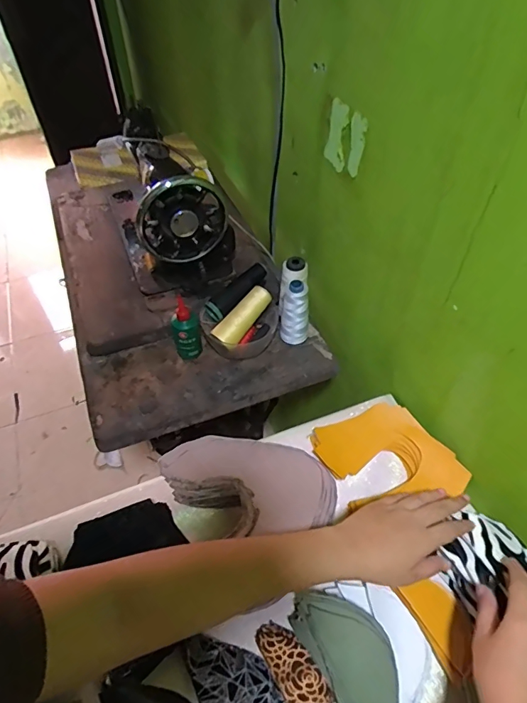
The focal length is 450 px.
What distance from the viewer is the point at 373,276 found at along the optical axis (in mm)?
638

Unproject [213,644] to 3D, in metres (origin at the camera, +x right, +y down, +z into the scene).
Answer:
(-0.051, 0.299, 0.451)

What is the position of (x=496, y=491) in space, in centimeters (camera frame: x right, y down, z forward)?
(26.2, 15.7, 50.7)

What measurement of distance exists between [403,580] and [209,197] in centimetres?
56.0

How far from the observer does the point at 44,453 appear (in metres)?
1.428

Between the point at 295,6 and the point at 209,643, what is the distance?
2.532ft

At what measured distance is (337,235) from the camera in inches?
27.70

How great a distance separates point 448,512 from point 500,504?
90 millimetres

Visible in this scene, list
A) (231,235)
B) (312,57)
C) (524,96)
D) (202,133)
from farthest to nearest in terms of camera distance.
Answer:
(202,133), (231,235), (312,57), (524,96)

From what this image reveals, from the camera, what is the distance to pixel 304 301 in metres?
0.681

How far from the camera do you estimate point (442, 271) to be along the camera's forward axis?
502mm

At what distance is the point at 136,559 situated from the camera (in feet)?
1.098

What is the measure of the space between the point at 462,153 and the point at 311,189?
0.340 m

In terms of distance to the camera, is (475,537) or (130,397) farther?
(130,397)

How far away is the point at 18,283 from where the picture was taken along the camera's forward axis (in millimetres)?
1953

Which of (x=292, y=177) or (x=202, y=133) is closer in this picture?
(x=292, y=177)

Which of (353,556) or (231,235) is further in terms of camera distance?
(231,235)

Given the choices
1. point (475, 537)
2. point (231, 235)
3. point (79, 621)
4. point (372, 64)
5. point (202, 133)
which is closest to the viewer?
point (79, 621)

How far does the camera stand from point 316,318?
2.769 ft

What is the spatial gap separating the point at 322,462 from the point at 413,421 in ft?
0.429

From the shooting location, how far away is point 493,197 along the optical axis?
40.9cm

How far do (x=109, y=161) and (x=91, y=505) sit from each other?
0.902 meters

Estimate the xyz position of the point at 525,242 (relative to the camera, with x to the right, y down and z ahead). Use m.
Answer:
(0.223, -0.092, 0.390)
